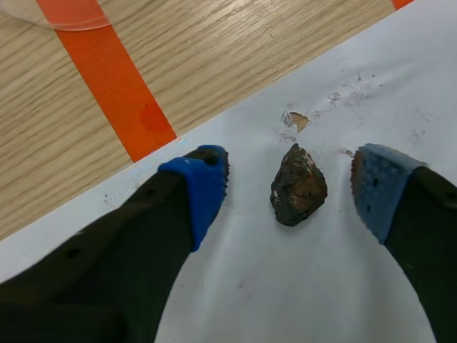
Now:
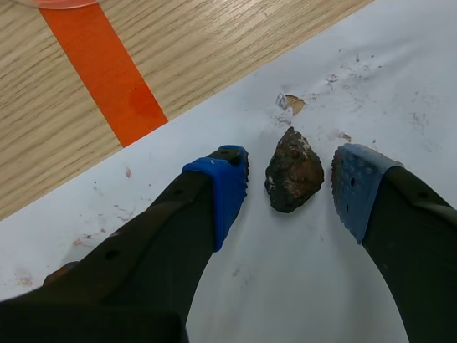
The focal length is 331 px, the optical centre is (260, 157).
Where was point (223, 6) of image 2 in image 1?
[230, 27]
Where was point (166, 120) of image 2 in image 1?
[175, 136]
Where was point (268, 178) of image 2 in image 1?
[273, 193]
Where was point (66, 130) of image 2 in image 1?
[79, 145]
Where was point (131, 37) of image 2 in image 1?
[142, 57]
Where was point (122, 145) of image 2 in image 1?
[133, 160]
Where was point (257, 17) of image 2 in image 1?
[263, 38]
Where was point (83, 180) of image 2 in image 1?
[94, 194]
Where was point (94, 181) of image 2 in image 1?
[106, 195]
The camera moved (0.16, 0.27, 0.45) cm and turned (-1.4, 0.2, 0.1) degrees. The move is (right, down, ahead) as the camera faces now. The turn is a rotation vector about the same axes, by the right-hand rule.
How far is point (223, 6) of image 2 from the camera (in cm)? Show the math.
In image 1: (230, 27)
Lens distortion: small
With the camera's turn undone = (230, 27) rotated by (1.4, -0.2, -0.1) degrees = (228, 18)
Disparity in y = 18 − 6 = 12 px
Pixels from centre = 18 − 157 = -139 px
Depth = (focal length × move down − pixels from centre × move ahead) ÷ disparity = (331 × 0.27 − (-139) × 0.45) ÷ 12 = (89.37 − (-62.55)) ÷ 12 = 151.92 ÷ 12 = 12.7 cm
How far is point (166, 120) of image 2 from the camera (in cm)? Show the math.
In image 1: (175, 136)
Lens distortion: small
With the camera's turn undone = (175, 136) rotated by (1.4, -0.2, -0.1) degrees = (174, 128)
Disparity in x = 174 − 166 = 8 px, too small to triangulate
Estimated depth ≈ 12.2 cm
